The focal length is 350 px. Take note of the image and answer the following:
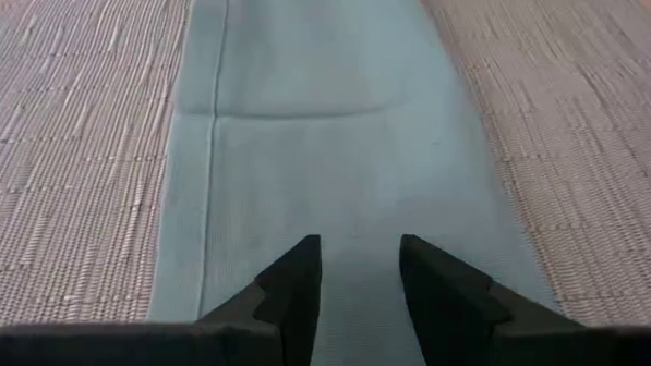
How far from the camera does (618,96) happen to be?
0.161m

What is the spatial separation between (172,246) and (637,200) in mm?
173

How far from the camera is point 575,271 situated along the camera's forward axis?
0.117 meters

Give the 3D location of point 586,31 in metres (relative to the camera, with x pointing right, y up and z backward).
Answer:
(0.140, 0.082, -0.188)

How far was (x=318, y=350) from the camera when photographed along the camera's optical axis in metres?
0.108

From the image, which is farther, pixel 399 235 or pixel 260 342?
pixel 399 235

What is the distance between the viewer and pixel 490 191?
0.136 m

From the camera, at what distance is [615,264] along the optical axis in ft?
0.389

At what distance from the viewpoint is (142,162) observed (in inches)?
5.50

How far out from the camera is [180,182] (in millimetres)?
138

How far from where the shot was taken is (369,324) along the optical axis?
0.113m

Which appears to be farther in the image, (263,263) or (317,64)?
(317,64)

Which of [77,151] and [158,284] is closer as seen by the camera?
[158,284]

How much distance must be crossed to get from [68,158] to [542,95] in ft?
0.677

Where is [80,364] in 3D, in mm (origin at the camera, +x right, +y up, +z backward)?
(-25, -19, -36)

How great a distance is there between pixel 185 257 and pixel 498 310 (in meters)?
0.099

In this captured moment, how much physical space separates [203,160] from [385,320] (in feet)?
0.304

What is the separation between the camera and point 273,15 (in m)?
0.190

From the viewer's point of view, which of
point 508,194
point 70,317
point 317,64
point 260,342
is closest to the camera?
point 260,342

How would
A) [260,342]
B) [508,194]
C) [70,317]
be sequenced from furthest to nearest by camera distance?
[508,194] > [70,317] > [260,342]

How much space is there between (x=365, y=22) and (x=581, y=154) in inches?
4.74

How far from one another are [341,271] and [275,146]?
0.060 metres

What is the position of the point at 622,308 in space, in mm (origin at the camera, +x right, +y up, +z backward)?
(96, -41, -111)
